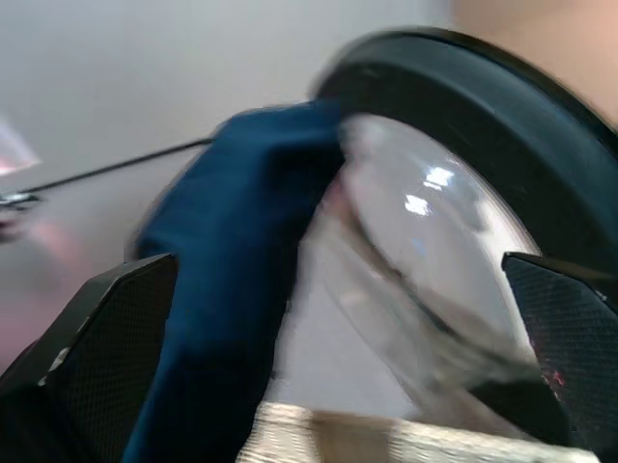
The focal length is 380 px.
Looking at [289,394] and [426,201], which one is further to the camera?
[289,394]

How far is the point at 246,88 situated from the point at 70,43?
91.6cm

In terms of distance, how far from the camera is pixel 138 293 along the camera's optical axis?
0.272 ft

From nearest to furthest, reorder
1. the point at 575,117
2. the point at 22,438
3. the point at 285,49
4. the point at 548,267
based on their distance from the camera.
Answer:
1. the point at 22,438
2. the point at 548,267
3. the point at 575,117
4. the point at 285,49

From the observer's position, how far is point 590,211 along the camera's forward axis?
19.7cm

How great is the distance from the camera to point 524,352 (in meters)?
0.299

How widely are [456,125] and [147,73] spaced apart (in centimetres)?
210.0

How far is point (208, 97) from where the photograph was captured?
2.025 m

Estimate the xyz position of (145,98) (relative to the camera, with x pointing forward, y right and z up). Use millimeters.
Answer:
(2071, -889, 730)

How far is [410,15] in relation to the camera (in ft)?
5.209

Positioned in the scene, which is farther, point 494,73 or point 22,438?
point 494,73

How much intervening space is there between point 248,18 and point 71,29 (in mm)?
906

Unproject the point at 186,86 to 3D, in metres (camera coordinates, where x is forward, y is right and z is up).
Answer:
(1.990, -0.634, 0.767)

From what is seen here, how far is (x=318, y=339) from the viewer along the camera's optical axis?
89.2 cm

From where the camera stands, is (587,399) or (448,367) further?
(448,367)

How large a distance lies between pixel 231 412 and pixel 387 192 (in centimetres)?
22.6

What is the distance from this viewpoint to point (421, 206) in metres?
0.303

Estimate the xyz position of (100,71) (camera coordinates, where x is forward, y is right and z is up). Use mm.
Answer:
(1989, -1093, 848)

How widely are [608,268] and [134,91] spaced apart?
2284mm

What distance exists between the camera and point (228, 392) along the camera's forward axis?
187 mm

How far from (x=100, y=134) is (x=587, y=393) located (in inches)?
103.38

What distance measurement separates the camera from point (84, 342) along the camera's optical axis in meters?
0.065

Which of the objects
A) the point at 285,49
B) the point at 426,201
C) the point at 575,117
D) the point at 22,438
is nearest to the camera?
the point at 22,438
